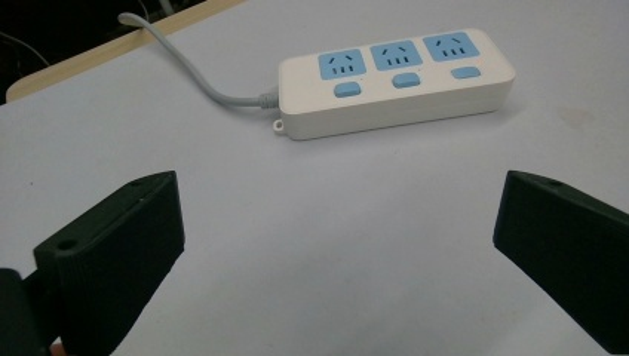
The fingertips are 8.4 cm off the table.
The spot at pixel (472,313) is 0.0 cm above the table.
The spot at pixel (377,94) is 2.8 cm above the table.
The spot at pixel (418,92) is 2.7 cm above the table.
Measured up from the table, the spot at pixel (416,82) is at 3.0 cm.
